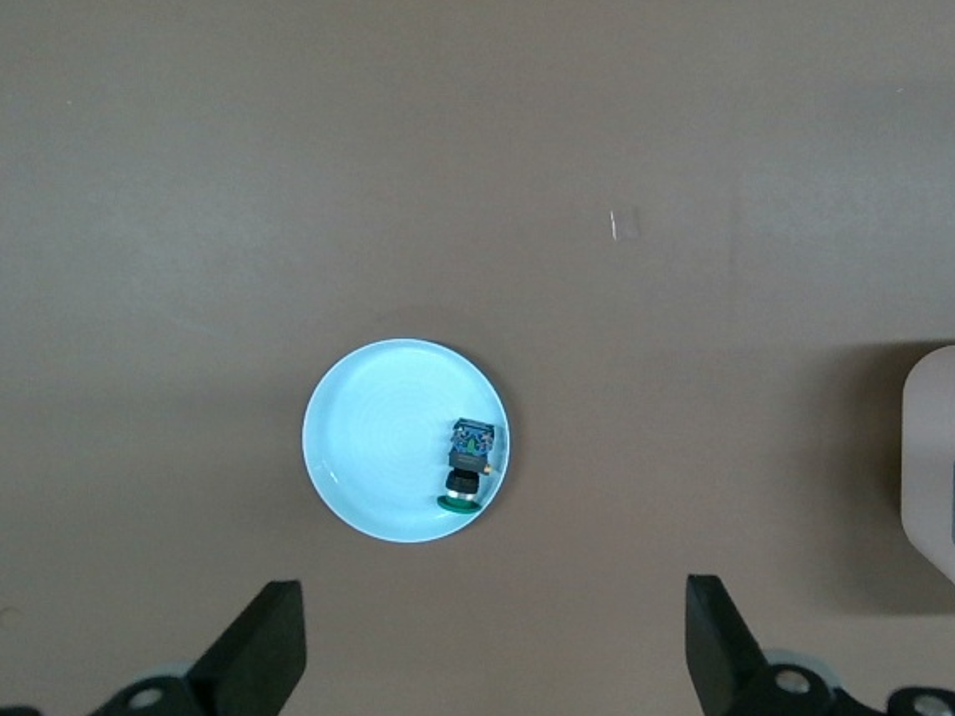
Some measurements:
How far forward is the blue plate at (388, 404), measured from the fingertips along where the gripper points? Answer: 42.1 centimetres along the approach axis.
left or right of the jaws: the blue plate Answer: Left, no doubt.
